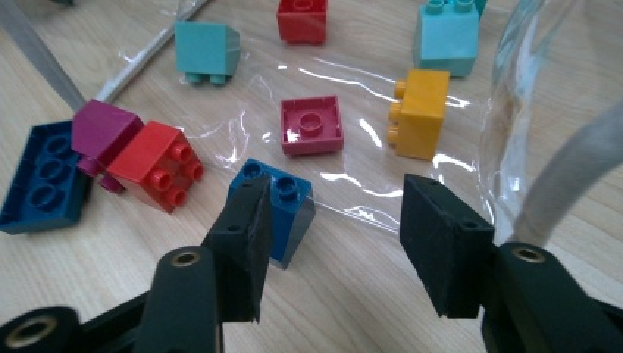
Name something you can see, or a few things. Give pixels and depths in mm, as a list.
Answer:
- red brick [157, 166]: 142 mm
- blue brick [284, 211]: 127 mm
- desk [353, 293]: 136 mm

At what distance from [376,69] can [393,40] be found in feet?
0.105

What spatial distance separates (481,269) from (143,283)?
0.138 meters

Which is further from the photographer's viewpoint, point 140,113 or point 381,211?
point 140,113

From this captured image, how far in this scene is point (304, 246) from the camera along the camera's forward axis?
14.8cm

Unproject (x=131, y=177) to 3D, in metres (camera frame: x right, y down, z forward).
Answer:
(-0.077, 0.000, 0.137)

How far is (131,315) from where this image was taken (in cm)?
6.1

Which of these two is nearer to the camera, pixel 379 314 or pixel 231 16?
pixel 379 314

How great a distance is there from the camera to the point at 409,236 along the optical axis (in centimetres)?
9.3

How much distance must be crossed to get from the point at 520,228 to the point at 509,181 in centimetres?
7.3

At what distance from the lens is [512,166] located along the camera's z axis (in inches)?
6.22

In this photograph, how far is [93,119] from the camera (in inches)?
6.12

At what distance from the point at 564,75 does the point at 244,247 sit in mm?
222

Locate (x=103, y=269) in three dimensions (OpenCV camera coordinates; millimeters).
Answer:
(-97, 43, 148)

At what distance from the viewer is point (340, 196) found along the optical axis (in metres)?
0.160

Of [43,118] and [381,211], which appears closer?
[381,211]

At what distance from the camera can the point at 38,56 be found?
158 mm

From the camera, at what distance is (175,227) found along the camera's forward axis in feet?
0.515
